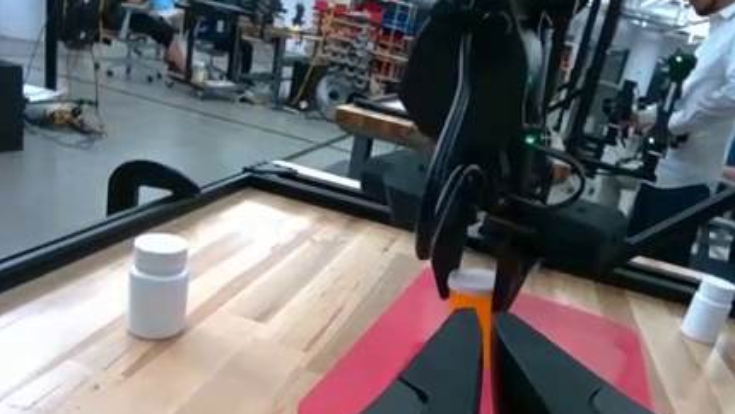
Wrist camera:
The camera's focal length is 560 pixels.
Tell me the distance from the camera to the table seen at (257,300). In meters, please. 0.511
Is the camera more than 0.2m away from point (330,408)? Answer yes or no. Yes.
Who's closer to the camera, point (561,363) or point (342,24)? point (561,363)
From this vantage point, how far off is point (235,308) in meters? 0.488
